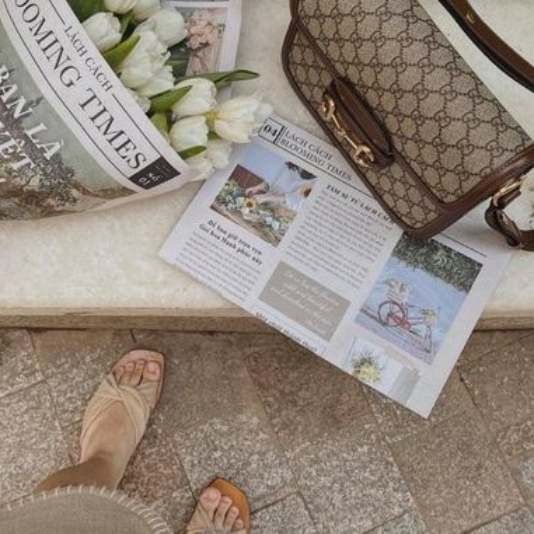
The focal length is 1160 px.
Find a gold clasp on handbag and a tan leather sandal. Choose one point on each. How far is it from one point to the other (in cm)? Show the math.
Gold clasp on handbag: pixel (344, 135), depth ~ 114.2 cm
Tan leather sandal: pixel (124, 395), depth ~ 137.0 cm
Gap across the image ~ 37.4 cm
Depth gap = 137.0 - 114.2 = 22.8 cm
Straight-line distance = sqrt(gap across the image**2 + depth gap**2) = sqrt(37.4**2 + 22.8**2) = 43.8 cm
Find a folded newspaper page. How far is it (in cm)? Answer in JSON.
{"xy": [337, 265], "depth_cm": 120.2}
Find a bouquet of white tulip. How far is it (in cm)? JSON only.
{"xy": [147, 52], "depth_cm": 105.4}
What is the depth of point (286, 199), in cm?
121.5
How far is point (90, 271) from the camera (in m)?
1.192
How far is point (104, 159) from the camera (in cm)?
104.6
